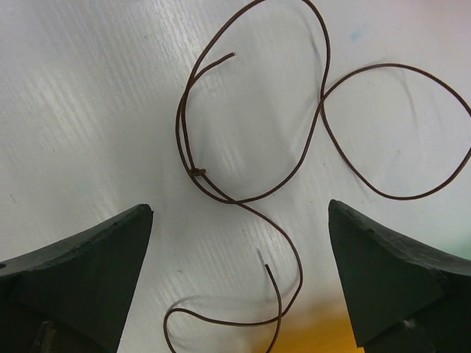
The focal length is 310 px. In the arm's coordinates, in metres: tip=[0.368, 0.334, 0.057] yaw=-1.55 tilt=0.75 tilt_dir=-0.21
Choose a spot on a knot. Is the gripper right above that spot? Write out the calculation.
Knot: at (195, 172)
Going straight down, the gripper lands at: (230, 195)
Error right in the picture ≈ -0.020 m
Error up in the picture ≈ 0.014 m
Picture right, in the arm's axes = (cos(yaw), sin(yaw)) = (cos(-1.55), sin(-1.55)) = (0.021, -1.000)
Picture up, in the arm's axes = (-sin(yaw), cos(yaw)) = (1.000, 0.021)
Move = error right × picture right + error up × picture up = -0.020 × (0.021, -1.000) + 0.014 × (1.000, 0.021) = (0.014, 0.020) m
Goal = tip + move = (0.368, 0.334) + (0.014, 0.020) = (0.382, 0.354) m
Distance to move = √(0.014² + 0.020²) = 0.024 m
Lined up (within 0.02 m)? 0.024 ≥ 0.02, so no
